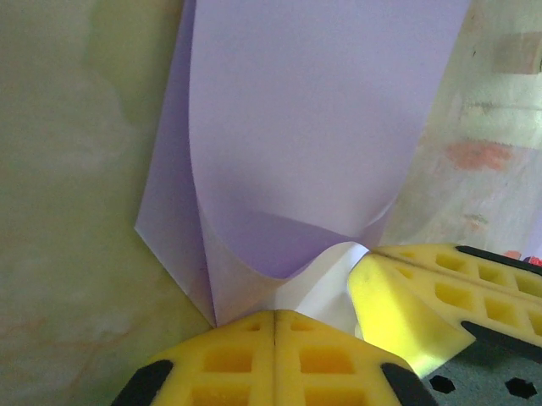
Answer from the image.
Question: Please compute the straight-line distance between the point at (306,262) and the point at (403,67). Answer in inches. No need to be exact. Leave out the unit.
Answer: 3

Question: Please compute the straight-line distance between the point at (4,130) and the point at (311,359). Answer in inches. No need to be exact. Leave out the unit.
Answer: 3

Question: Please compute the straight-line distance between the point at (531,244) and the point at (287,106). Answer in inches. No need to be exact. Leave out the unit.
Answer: 27

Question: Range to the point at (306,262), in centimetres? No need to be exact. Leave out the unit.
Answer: 10

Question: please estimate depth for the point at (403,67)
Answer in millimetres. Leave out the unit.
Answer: 104

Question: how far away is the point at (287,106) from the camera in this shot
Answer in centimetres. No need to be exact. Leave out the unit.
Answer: 7

